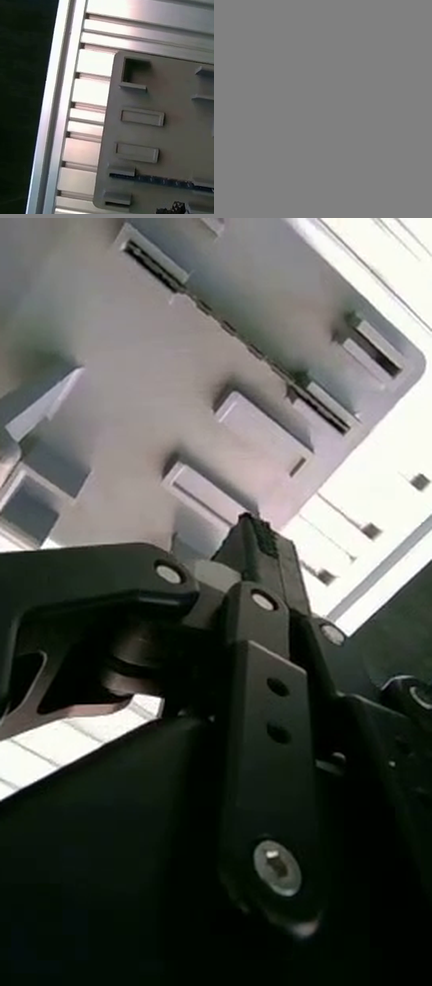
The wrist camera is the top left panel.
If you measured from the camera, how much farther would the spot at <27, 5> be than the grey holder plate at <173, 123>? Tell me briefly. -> Roughly 89 cm.
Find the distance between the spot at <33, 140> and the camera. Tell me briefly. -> Looks like 123 cm.
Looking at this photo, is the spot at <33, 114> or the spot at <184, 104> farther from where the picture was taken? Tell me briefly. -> That's the spot at <33, 114>.
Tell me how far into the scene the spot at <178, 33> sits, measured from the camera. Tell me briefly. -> 36 cm from the camera.
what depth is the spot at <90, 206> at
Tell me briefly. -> It's 38 cm away.
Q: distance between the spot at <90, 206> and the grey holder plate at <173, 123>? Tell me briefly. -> About 16 cm apart.
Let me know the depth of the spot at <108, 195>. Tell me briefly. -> About 35 cm from the camera.
